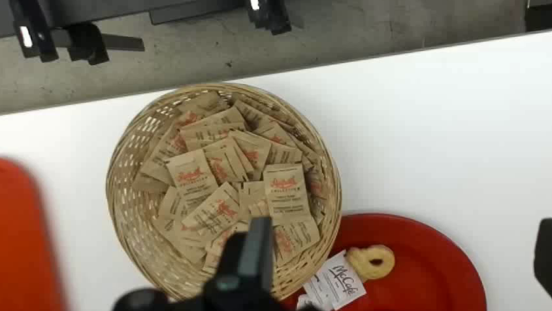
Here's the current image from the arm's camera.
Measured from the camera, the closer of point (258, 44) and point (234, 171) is point (234, 171).
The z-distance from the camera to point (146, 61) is 1417 millimetres.
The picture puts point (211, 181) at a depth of 534 millimetres.
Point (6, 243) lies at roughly 622 millimetres from the camera.
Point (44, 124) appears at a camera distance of 588 millimetres.
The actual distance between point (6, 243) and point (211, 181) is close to 292 millimetres.
